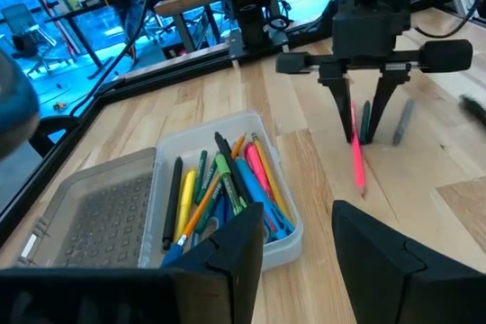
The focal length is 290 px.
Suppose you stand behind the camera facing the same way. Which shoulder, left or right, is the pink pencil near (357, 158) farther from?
Left
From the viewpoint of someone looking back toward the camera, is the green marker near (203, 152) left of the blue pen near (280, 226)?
No
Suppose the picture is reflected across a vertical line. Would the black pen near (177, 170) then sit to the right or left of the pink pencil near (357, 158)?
Right
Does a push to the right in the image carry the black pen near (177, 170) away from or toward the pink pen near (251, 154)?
Toward
